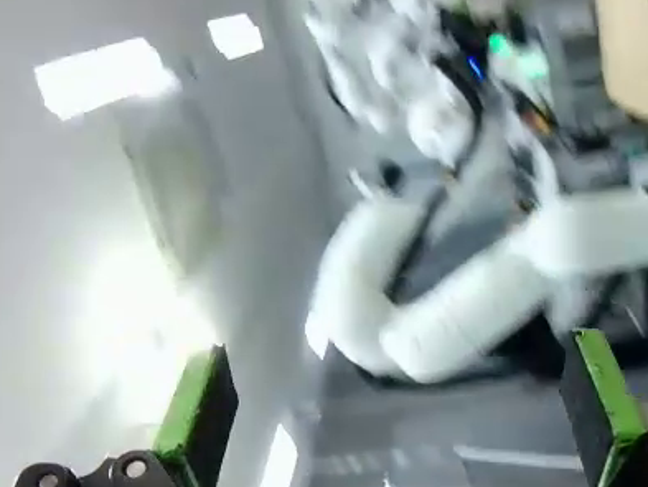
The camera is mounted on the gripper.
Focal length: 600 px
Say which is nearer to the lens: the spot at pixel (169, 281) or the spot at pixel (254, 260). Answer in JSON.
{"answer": "spot at pixel (169, 281)"}
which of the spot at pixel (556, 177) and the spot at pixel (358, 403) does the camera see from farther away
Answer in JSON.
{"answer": "spot at pixel (358, 403)"}
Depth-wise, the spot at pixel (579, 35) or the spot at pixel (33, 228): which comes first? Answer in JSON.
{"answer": "spot at pixel (33, 228)"}
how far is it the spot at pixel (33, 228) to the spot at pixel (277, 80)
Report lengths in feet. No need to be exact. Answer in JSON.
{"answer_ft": 10}
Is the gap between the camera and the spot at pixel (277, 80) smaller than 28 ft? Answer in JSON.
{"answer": true}
